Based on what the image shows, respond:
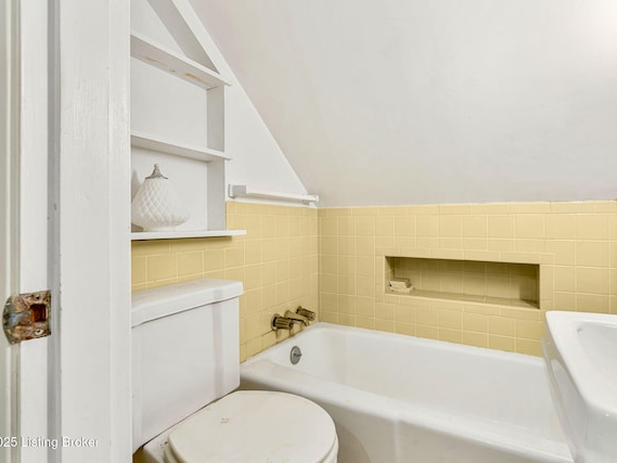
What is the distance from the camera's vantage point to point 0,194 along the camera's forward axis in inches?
17.9

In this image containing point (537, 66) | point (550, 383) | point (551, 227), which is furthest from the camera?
point (551, 227)

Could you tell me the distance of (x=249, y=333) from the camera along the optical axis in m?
1.69

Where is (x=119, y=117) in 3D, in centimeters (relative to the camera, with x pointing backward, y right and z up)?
(-56, -31, 19)

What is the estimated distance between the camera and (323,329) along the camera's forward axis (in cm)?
208

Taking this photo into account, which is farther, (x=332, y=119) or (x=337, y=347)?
(x=337, y=347)

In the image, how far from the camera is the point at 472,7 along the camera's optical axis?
1.11 m

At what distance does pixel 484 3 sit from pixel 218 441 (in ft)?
5.27

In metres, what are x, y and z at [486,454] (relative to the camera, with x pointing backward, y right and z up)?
(-0.98, 0.54, -0.68)

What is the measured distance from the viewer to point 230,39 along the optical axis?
1.46 m

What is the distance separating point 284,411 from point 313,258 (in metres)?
1.23

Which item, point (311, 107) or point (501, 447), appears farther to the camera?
point (311, 107)

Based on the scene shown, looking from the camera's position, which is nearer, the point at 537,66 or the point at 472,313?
the point at 537,66

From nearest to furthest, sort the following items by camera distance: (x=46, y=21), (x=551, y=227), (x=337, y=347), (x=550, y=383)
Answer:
1. (x=46, y=21)
2. (x=550, y=383)
3. (x=551, y=227)
4. (x=337, y=347)

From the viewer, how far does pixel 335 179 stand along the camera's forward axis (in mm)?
1988

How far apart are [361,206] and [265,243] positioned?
68cm

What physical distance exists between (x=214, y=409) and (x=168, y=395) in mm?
153

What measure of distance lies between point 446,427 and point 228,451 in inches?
26.7

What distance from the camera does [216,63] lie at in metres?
1.50

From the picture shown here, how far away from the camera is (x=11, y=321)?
0.45 metres

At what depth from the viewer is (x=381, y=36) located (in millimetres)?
1263

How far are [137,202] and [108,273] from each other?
71 centimetres

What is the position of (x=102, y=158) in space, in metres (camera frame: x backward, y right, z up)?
(-0.53, -0.32, 0.11)
